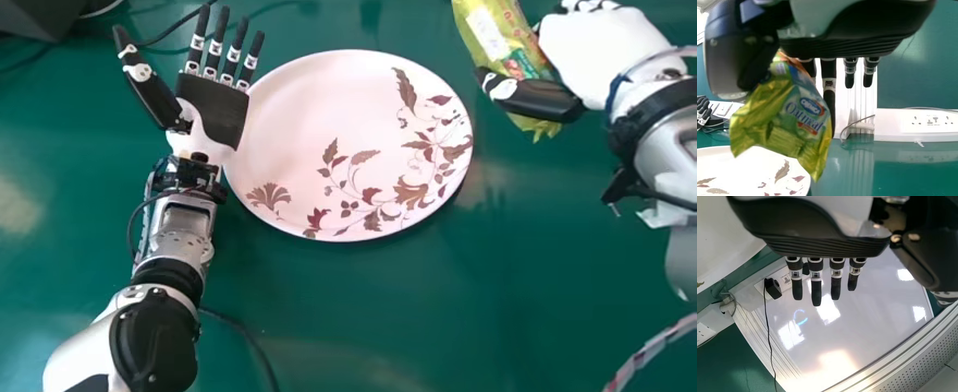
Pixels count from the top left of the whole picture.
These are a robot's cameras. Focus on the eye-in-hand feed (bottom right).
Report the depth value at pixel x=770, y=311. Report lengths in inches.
around 20.1in
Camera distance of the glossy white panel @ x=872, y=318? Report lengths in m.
around 0.582m
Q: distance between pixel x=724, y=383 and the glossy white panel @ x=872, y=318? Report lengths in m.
around 0.669m
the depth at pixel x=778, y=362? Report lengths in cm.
around 52.9cm
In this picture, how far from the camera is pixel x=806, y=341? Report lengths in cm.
around 54.3cm
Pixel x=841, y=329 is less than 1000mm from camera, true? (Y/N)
Y
